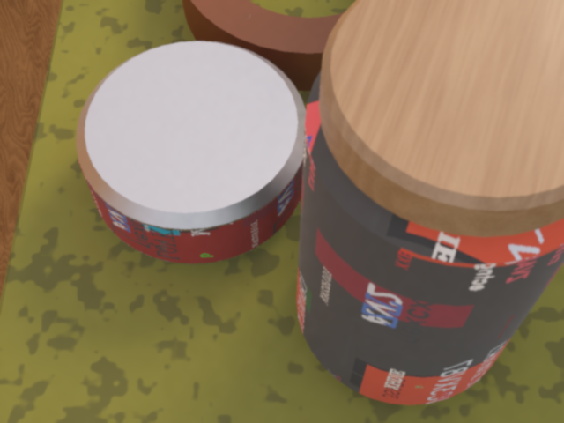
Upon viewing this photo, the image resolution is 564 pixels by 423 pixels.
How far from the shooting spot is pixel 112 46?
0.35 m

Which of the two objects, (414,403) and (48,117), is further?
(48,117)

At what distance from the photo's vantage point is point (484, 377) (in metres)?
0.27

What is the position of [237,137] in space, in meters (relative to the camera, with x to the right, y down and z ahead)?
(-0.016, -0.026, 0.281)

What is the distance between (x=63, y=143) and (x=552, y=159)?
0.715 feet

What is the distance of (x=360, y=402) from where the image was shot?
26.8 cm

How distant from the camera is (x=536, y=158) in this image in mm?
161

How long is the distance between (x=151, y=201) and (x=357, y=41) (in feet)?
0.38

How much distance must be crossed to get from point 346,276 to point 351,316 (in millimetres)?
21

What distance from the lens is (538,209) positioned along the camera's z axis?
0.520 feet

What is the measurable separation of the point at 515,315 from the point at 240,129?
0.396 ft

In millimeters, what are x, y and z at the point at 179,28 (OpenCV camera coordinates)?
(-46, -83, 354)

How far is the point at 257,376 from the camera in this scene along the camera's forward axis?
0.27 m

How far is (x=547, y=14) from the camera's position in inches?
7.13

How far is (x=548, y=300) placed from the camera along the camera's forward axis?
287 mm

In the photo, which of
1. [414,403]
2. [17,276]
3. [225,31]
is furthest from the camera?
[225,31]

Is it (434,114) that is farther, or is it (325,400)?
(325,400)

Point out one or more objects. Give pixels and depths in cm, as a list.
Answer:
- jar (430, 190): 15.8 cm
